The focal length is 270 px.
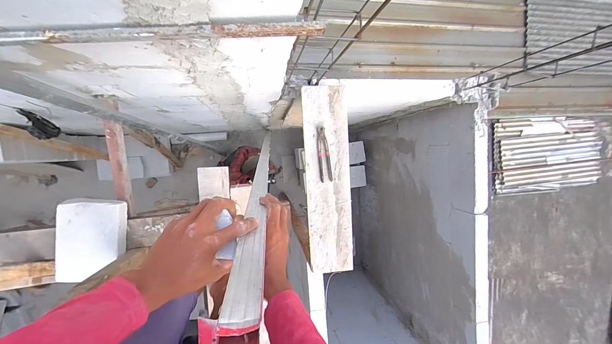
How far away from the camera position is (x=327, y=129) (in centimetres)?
109.2

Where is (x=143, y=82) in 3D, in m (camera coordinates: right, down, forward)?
(-0.557, -0.307, 0.938)

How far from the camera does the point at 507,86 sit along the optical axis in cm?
125.4

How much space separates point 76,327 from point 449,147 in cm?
173.6

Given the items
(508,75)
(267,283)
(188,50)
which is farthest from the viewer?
(508,75)

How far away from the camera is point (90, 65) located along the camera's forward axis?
0.73 metres

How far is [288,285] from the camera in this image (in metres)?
0.46

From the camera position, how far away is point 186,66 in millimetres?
785

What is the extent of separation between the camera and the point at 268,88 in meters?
1.16

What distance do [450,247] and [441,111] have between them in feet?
2.67

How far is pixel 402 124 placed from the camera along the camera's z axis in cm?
208.9

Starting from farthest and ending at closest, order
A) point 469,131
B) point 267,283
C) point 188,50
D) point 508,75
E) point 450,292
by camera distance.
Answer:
point 450,292 → point 469,131 → point 508,75 → point 188,50 → point 267,283

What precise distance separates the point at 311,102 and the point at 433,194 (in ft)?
3.68

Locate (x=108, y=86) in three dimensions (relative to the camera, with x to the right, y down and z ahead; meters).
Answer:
(-0.682, -0.297, 0.948)

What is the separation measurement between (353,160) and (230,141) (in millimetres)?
1277

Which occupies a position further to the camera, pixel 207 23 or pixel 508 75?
pixel 508 75

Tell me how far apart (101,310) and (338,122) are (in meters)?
0.95

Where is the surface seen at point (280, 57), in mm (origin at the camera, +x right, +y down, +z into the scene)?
(-72, -329, 787)

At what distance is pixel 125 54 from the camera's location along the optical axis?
0.70m

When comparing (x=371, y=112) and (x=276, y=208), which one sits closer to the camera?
(x=276, y=208)

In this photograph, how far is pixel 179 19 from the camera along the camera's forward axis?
0.51 meters

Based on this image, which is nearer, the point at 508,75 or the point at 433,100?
the point at 508,75

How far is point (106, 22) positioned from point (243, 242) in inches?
19.92
